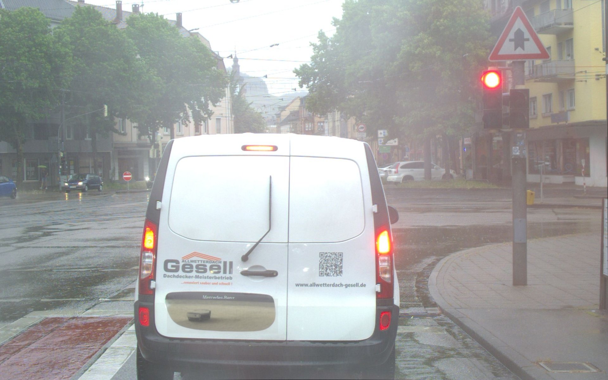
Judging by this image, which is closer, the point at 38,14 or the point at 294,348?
the point at 294,348

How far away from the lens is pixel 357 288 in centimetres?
684

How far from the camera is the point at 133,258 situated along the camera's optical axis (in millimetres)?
6902

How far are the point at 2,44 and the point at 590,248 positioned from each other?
69824 mm

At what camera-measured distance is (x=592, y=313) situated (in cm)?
1188

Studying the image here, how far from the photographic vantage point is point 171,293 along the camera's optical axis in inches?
270

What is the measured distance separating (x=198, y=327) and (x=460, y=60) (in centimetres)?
5649

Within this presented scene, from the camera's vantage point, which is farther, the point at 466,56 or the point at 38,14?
the point at 38,14

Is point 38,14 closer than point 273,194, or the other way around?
point 273,194

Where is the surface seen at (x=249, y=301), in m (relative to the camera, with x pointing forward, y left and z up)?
(6.84, 0.33, -0.72)

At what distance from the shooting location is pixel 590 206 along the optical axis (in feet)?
38.5

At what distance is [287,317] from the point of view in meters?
6.82

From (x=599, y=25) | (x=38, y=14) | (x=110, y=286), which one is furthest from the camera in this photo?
(x=38, y=14)

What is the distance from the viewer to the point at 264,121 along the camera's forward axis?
22.6 feet

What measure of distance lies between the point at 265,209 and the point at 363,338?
1.01 m

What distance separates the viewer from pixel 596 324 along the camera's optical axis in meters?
11.3

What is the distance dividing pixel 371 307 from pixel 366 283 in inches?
6.0

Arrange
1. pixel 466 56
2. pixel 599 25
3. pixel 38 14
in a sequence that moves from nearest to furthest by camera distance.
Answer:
pixel 599 25
pixel 466 56
pixel 38 14

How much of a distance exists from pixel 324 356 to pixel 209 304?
79 cm

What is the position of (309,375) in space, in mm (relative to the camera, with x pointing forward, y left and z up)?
(6806, -49, -1180)

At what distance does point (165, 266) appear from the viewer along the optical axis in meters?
6.88

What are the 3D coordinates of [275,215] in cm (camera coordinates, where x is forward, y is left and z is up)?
(684, 17, -18)

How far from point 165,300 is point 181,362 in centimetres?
40
